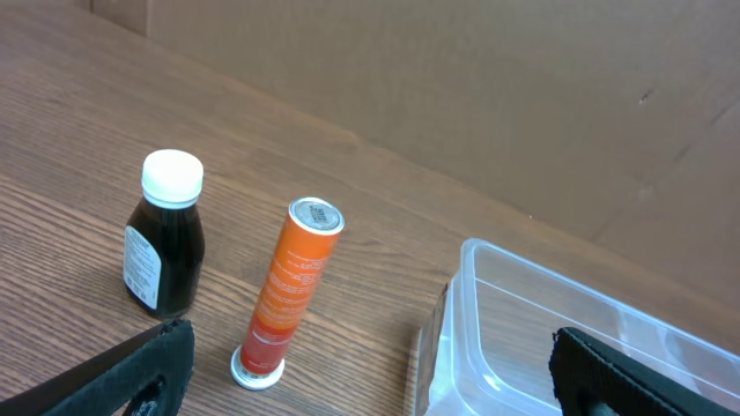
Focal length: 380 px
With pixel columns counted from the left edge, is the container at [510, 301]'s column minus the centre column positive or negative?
positive
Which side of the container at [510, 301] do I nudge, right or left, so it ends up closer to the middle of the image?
right
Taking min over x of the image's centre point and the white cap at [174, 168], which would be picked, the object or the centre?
the object
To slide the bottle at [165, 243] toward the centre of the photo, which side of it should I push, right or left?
left
